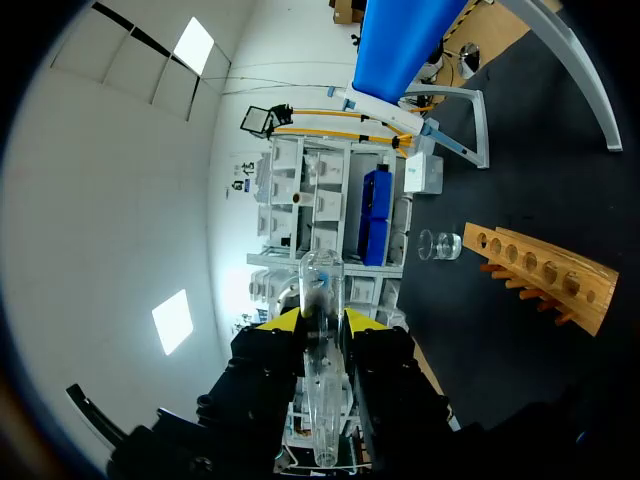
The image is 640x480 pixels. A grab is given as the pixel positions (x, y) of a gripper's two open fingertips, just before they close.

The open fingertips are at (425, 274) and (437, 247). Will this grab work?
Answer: No

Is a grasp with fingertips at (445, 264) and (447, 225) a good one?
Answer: No

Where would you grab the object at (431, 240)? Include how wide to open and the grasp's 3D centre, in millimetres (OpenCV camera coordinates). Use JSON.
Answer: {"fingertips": [[434, 264], [437, 226]], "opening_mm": 84, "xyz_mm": [241, 24, 411]}

